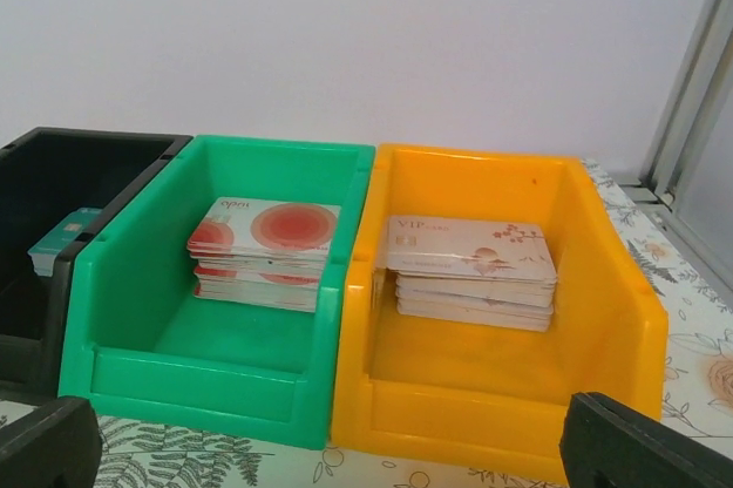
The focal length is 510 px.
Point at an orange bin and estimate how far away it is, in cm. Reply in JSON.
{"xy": [461, 409], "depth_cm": 19.4}
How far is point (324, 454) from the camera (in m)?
0.23
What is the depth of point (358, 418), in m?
0.20
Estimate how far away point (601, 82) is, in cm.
43.7
